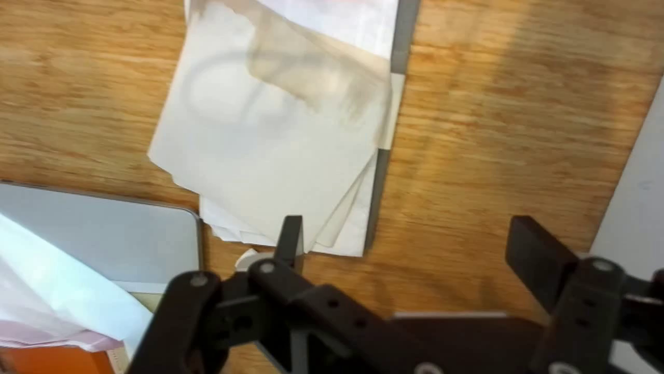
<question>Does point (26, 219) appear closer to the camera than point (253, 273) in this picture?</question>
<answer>no</answer>
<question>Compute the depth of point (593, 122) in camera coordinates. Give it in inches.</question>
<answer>10.9 in</answer>
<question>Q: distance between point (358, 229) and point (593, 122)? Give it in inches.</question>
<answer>7.7 in</answer>
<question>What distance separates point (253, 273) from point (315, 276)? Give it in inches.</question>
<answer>10.0 in</answer>
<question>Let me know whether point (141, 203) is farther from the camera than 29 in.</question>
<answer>no</answer>
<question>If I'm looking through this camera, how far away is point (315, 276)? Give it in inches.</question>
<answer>14.2 in</answer>
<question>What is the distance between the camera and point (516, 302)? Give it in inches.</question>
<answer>13.5 in</answer>
